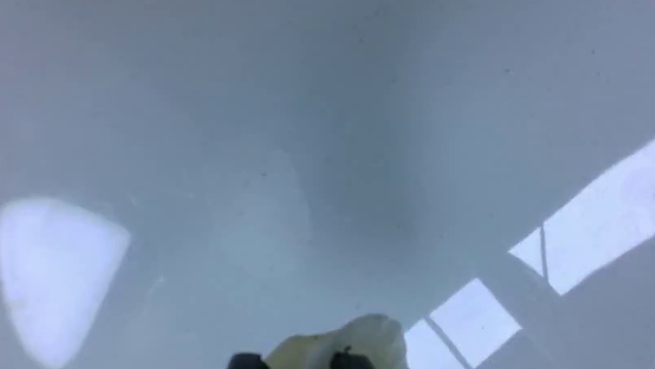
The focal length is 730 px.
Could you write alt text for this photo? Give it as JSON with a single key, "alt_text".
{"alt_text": "A smooth grey surface with bright white patches of light at the left and right, and a pale lumpy item with dark tips beside it at the bottom edge."}

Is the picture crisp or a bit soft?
A bit soft and blurry

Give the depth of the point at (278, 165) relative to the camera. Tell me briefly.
The camera depth at the point at (278, 165) is 17.4 cm.

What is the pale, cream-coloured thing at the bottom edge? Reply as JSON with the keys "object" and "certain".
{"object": "a rounded, lumpy, cream-coloured item, partly cut off by the frame", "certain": false}

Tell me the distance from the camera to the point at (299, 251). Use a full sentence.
Along the camera's viewing axis, the point at (299, 251) is 18.1 cm out.

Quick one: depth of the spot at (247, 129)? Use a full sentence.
The spot at (247, 129) appears at a camera distance of 17.0 cm.

